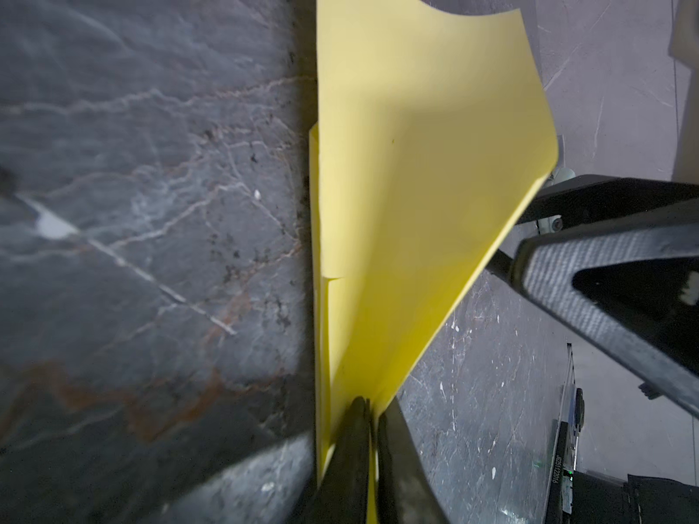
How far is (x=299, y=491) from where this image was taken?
8.3 cm

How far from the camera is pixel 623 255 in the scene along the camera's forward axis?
0.07m

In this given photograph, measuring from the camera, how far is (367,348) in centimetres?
9.3

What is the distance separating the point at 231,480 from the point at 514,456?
25.6cm

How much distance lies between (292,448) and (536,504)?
342mm

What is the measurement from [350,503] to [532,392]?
32.2 centimetres

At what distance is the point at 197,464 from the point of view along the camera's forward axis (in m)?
0.07

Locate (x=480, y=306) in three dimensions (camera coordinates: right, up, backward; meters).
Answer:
(0.090, -0.028, -0.194)

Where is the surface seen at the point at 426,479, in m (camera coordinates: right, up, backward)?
(0.017, -0.043, -0.064)

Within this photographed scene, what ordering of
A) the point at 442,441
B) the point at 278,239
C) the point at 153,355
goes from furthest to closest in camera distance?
the point at 442,441 > the point at 278,239 > the point at 153,355

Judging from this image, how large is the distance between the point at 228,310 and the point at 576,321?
0.315ft

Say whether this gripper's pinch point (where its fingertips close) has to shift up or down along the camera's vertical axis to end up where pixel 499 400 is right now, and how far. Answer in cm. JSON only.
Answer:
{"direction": "down", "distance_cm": 5.0}

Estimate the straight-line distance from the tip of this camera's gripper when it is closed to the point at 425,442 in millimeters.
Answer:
55

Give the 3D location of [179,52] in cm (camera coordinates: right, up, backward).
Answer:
(-3.6, 4.2, -6.3)

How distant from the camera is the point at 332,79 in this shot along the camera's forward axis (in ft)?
0.29

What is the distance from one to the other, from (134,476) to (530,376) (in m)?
0.34

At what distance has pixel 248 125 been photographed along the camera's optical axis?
74 mm

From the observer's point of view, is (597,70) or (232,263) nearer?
(232,263)

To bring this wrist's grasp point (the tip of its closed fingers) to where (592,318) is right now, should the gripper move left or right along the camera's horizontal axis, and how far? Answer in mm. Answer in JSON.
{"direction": "right", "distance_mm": 65}

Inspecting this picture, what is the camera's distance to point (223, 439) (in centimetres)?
6.9

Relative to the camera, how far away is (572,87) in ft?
1.65

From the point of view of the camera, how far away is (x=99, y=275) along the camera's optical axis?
0.05 metres

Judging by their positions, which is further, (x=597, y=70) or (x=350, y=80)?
(x=597, y=70)

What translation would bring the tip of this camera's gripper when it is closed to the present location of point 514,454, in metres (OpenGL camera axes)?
(0.130, -0.102, -0.142)

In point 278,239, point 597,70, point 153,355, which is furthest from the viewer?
point 597,70

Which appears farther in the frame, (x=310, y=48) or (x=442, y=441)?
(x=442, y=441)

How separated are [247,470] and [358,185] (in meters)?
0.08
